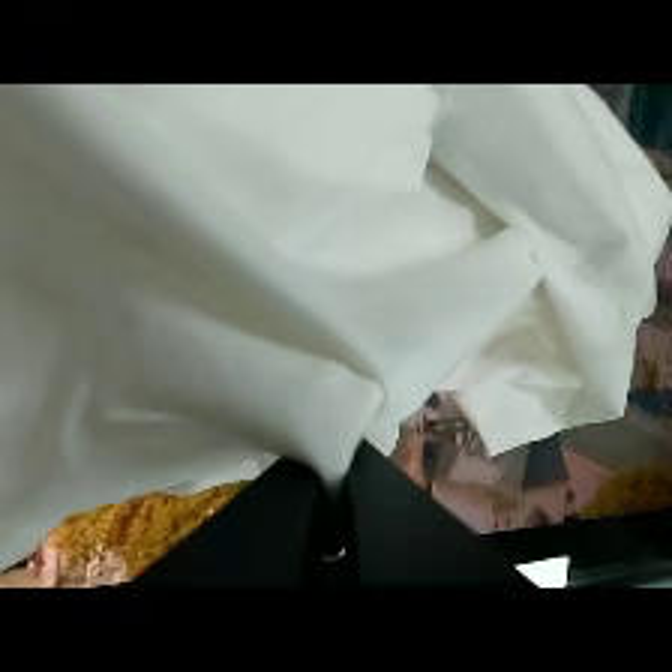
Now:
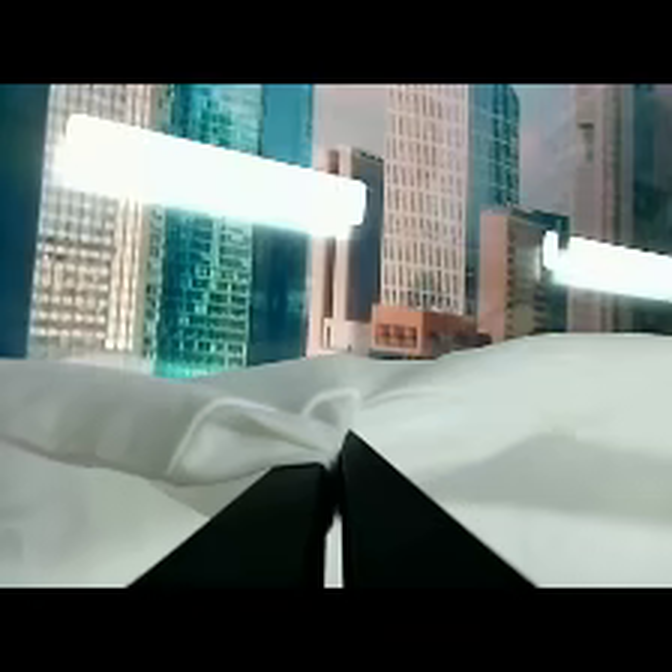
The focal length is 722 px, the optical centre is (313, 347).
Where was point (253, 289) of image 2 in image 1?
out of view
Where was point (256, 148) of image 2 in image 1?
out of view
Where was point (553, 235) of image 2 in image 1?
out of view
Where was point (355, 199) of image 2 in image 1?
out of view
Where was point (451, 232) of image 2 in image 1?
out of view
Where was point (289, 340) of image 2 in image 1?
out of view
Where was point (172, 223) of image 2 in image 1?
out of view
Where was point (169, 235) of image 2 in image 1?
out of view
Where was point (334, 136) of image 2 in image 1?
out of view
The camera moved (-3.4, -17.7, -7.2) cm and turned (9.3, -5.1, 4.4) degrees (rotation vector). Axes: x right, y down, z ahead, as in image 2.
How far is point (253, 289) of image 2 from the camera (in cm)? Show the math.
In image 1: out of view, so can't triangulate
Depth ≈ 35.4 cm
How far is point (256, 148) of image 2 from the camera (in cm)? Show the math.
In image 1: out of view, so can't triangulate
Depth ≈ 35.7 cm
